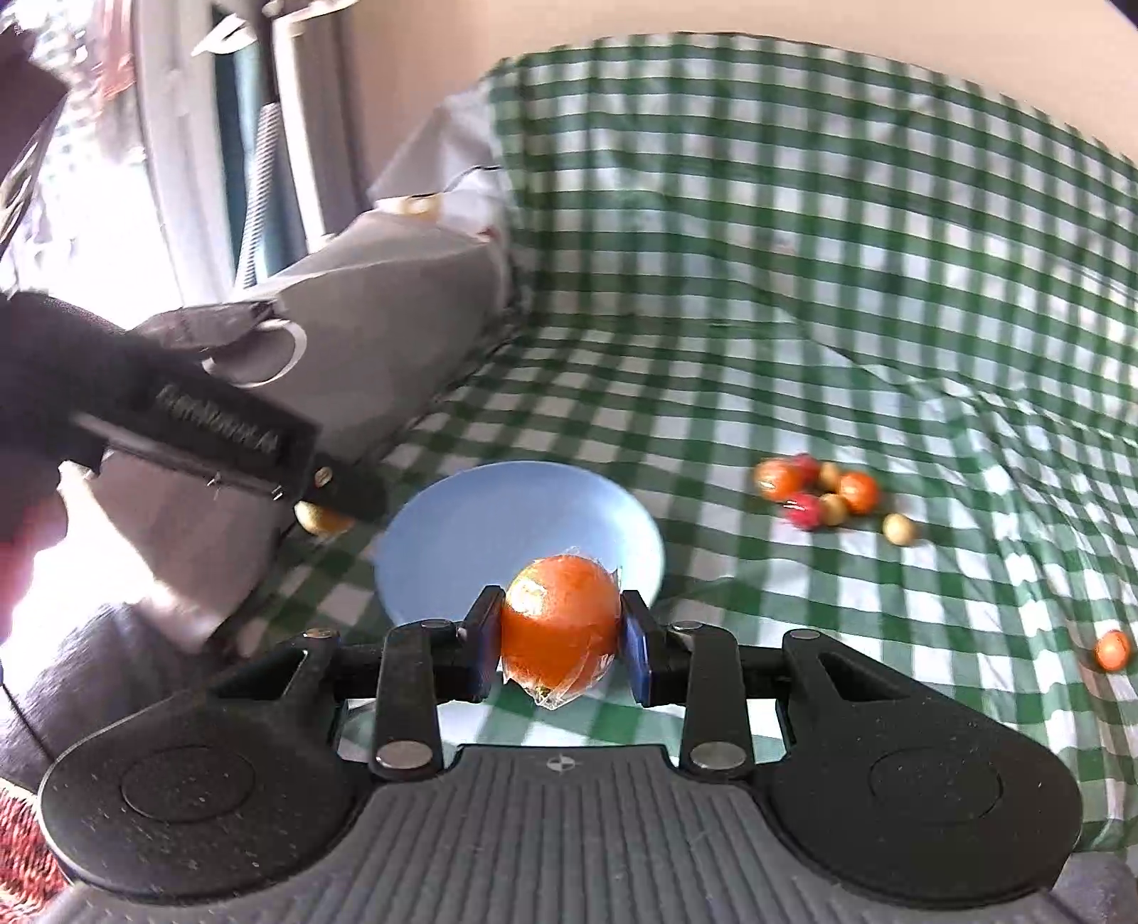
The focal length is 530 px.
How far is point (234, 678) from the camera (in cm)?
7.0
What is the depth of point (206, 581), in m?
0.292
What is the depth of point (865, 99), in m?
0.458
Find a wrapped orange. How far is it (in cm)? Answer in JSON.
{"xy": [561, 632], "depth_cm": 11.8}
